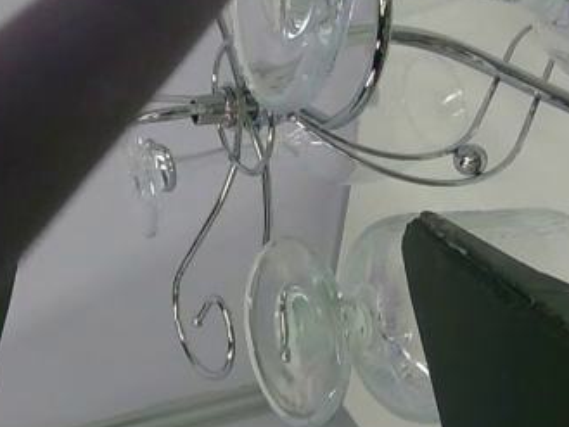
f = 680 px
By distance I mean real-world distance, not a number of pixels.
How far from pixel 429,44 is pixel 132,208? roughly 47.5 cm
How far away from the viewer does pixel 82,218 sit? roughly 71.9 cm
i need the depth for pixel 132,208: roughly 73.9 cm
